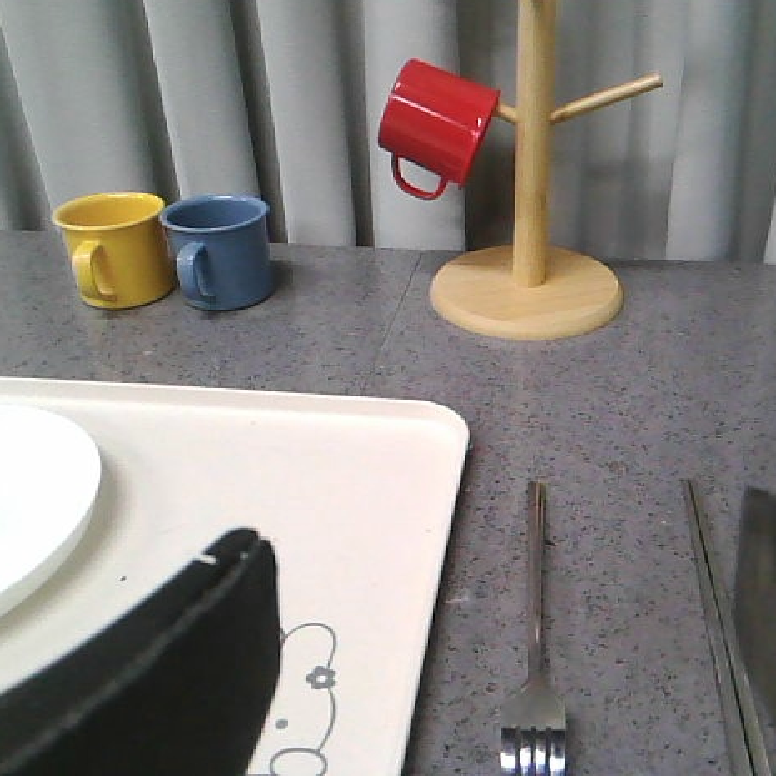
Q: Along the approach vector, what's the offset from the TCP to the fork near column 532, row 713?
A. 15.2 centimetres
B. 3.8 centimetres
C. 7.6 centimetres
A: A. 15.2 centimetres
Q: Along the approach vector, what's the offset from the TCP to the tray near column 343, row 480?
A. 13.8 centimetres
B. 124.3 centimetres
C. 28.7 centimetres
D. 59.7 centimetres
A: C. 28.7 centimetres
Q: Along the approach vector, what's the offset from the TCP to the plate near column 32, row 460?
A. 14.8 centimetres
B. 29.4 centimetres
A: B. 29.4 centimetres
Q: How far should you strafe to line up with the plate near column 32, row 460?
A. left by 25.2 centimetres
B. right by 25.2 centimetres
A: A. left by 25.2 centimetres
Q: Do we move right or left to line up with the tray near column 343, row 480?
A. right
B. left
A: B. left
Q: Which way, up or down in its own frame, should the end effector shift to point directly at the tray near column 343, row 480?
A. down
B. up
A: A. down
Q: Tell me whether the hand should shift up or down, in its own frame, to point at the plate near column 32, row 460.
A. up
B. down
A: B. down
